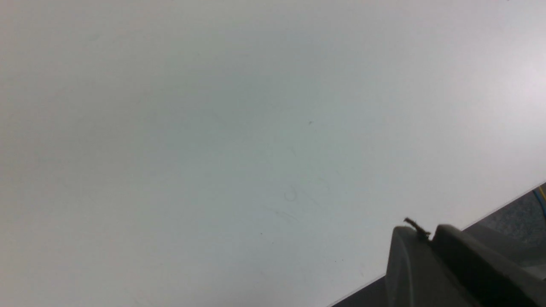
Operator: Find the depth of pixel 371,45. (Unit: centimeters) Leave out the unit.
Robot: 35.7
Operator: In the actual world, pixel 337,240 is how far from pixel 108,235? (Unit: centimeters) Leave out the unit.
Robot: 18.0
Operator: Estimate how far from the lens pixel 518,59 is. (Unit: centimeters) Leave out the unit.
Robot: 37.9
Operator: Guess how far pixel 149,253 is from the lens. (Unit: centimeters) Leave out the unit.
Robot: 29.6
